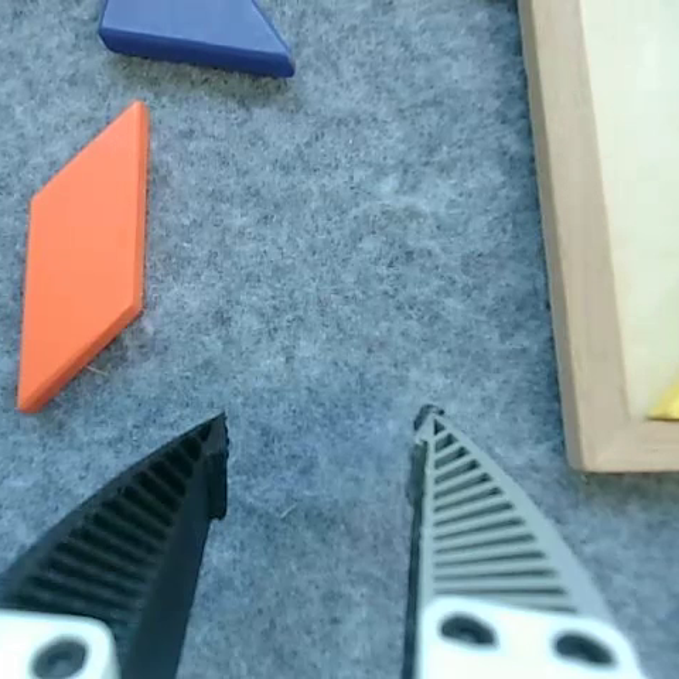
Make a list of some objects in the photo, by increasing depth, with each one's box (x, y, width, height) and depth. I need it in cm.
orange parallelogram block: [17, 102, 133, 311]; 14.0 cm
blue block: [99, 0, 195, 78]; 14.3 cm

